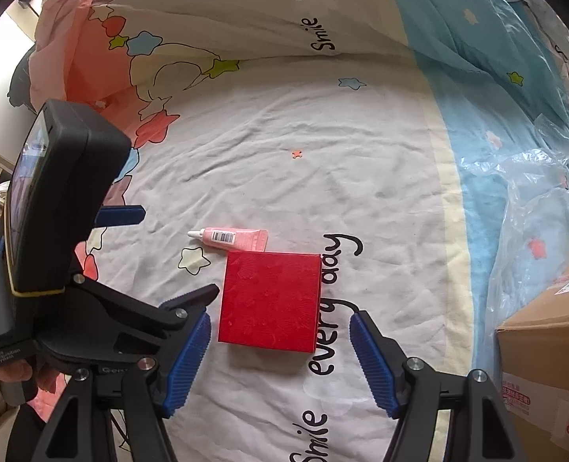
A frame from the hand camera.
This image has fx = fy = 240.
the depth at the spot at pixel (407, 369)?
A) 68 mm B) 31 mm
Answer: A) 68 mm
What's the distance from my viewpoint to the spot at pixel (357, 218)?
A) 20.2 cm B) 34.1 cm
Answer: A) 20.2 cm
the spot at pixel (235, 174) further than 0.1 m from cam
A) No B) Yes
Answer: B) Yes
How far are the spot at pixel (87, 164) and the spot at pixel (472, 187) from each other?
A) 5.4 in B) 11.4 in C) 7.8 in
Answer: B) 11.4 in
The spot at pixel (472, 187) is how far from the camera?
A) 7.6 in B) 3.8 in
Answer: A) 7.6 in
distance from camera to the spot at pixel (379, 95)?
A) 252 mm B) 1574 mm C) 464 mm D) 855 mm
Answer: A) 252 mm
